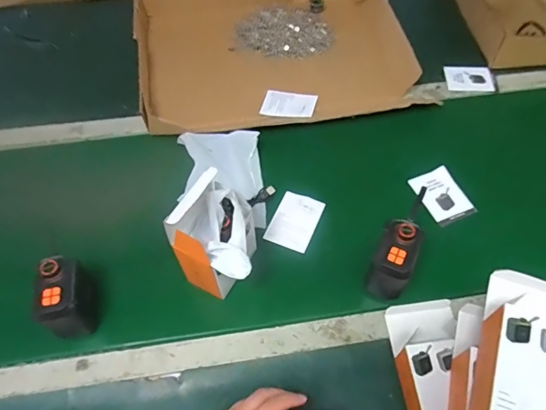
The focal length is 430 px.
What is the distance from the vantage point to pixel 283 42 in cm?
89.4

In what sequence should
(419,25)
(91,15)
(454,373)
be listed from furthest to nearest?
1. (419,25)
2. (91,15)
3. (454,373)

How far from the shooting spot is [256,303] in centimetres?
67.6

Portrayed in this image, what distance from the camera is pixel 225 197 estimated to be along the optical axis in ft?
1.836

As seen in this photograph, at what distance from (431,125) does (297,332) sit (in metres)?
0.456

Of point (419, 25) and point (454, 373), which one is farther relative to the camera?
point (419, 25)

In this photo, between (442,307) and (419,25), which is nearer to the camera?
(442,307)

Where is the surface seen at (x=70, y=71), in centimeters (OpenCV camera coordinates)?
(-42.2, -27.6, 92.8)

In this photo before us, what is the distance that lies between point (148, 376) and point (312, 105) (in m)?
0.527

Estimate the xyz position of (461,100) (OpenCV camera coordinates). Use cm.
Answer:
(36.3, -20.1, 82.5)

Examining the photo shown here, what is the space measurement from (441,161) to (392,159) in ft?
0.326

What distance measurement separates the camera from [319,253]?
2.192 ft

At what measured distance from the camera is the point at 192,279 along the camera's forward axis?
58.9cm

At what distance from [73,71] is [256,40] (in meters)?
0.390

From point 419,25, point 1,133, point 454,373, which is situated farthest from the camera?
point 419,25

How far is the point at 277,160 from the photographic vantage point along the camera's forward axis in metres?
0.734

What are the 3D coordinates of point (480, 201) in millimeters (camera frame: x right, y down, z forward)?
(379, -5, 774)

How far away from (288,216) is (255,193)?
0.218ft

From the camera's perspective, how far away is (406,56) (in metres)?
0.817

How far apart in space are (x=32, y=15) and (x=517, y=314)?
108.2 cm

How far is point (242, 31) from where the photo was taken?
89.7 centimetres

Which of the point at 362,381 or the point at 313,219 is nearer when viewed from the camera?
the point at 362,381

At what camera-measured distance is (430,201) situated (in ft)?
2.283
